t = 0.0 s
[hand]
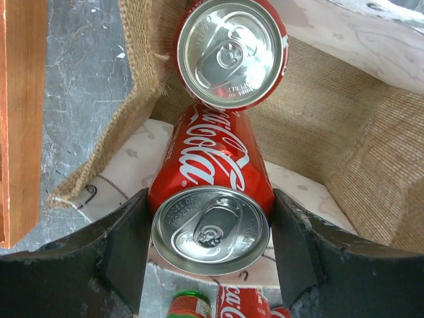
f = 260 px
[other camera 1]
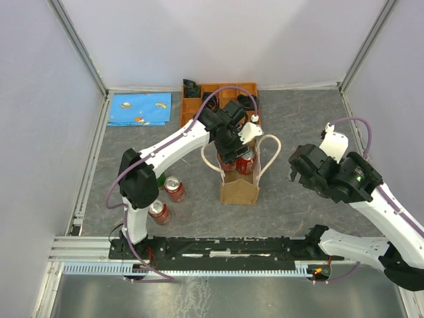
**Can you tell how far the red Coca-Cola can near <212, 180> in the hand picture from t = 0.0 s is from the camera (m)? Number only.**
0.109

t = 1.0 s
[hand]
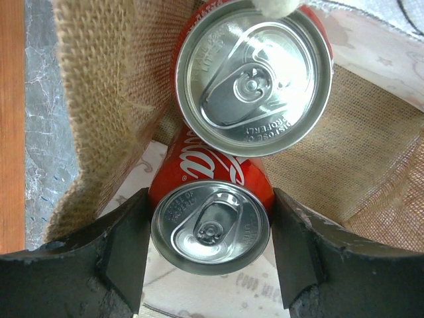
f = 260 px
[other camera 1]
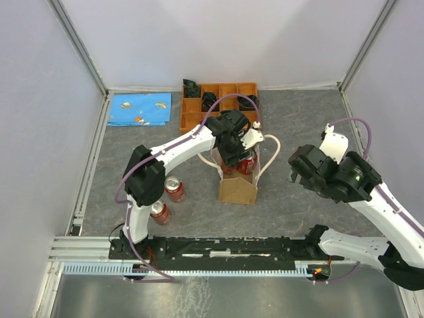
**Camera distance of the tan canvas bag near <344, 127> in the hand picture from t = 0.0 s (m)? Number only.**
0.256

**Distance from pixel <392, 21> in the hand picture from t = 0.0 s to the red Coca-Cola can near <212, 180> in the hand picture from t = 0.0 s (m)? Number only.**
0.092

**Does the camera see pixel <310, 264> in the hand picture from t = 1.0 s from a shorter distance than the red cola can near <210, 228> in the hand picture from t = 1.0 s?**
yes

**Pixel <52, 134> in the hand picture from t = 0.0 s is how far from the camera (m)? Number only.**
0.279

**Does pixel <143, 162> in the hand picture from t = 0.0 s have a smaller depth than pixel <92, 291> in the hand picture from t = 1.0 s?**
no

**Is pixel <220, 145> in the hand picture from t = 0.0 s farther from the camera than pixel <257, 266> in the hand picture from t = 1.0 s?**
no

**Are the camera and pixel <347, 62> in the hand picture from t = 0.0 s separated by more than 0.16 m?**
yes

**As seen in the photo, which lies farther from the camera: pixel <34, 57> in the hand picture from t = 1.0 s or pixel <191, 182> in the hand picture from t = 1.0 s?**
pixel <34, 57> in the hand picture from t = 1.0 s

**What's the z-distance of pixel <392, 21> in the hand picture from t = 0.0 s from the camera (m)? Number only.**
0.096

